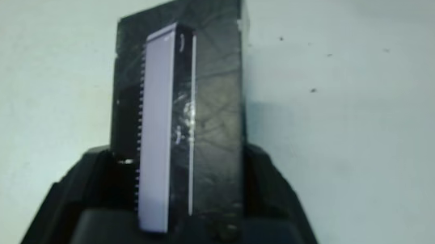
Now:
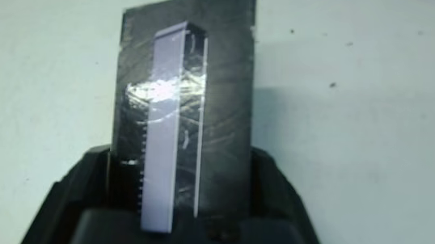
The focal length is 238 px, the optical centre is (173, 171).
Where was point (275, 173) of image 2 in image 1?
on the gripper
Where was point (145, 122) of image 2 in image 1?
[140, 121]
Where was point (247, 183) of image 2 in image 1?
moved
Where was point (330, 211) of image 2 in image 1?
hidden
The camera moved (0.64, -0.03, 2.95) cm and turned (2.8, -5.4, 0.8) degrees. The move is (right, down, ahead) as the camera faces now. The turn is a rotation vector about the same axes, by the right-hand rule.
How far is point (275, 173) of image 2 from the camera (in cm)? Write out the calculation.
Same point in image 1: it moves with the camera, so can't triangulate
Estimated depth ~ 8.8 cm
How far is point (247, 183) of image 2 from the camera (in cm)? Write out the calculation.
Same point in image 1: it moved, so can't triangulate
Estimated depth ~ 8.3 cm
